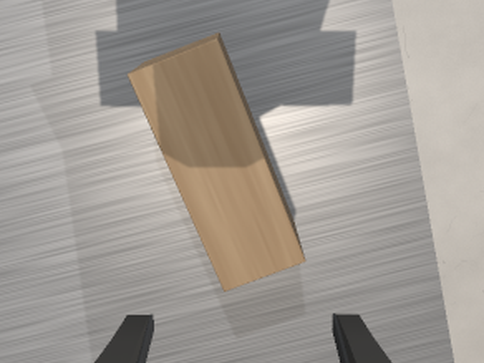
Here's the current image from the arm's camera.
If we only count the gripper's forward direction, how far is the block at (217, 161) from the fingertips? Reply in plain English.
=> Depth-wise, along the approach, the block at (217, 161) lies in front of the fingers by 11.7 centimeters.
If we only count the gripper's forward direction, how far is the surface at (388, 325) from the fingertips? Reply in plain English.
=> Depth-wise, along the approach, the surface at (388, 325) lies in front of the fingers by 16.6 centimeters.
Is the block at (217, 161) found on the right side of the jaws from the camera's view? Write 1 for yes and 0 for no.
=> 0
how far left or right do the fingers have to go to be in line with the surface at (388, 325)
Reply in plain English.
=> Laterally, the surface at (388, 325) lies away from the gripper tips by 8.9 centimeters to the right.
